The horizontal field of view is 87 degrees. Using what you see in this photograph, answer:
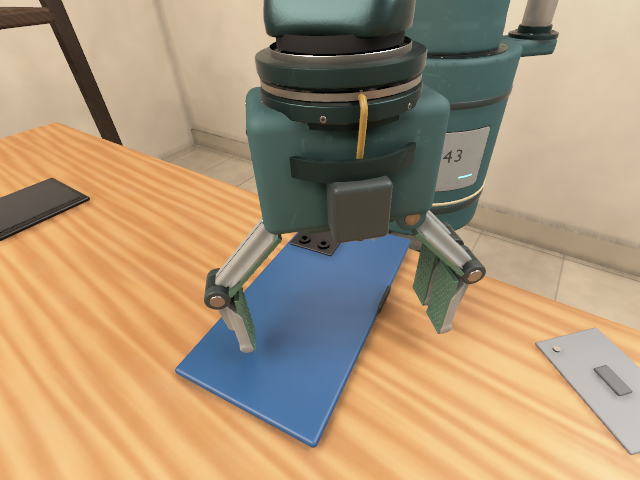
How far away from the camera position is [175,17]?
212.2 cm

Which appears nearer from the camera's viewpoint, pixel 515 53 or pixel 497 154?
pixel 515 53

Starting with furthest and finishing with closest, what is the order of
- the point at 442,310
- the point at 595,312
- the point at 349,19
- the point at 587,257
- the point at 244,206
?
the point at 587,257 > the point at 595,312 > the point at 244,206 > the point at 442,310 > the point at 349,19

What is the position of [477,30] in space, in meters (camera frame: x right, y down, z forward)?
(0.238, -0.317, 0.514)

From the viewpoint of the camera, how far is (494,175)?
1.527m

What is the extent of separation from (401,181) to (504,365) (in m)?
0.225

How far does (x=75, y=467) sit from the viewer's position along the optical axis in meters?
0.262

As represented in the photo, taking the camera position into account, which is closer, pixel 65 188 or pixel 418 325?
pixel 418 325

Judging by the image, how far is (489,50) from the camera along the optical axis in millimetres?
543

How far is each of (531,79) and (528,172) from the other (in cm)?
37.1

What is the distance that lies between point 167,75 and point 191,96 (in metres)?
0.192

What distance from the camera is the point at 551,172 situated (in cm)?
139.0

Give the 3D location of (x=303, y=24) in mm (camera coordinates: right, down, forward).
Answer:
(-7, -98, 154)

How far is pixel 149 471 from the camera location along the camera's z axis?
257 mm

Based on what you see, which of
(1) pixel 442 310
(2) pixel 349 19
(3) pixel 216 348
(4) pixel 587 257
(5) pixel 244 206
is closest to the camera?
(2) pixel 349 19

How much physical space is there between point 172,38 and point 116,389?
2546mm

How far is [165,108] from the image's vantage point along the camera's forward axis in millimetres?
2414

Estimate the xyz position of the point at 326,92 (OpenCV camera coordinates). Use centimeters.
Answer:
(0.3, -6.7, 15.3)

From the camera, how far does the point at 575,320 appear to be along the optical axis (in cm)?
34.8

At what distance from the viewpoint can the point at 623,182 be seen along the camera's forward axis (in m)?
1.272

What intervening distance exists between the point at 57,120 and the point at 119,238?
1.978 meters

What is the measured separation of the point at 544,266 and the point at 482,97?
47.22 inches

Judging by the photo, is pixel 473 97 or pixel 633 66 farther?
pixel 633 66
